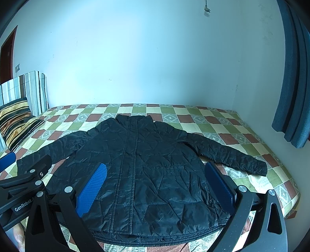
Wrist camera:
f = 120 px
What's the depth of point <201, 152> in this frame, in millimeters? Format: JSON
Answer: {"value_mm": 464}
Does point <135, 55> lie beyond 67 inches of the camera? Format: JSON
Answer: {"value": false}
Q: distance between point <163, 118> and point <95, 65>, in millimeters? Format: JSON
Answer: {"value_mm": 661}
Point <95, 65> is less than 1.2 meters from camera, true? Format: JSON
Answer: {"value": true}
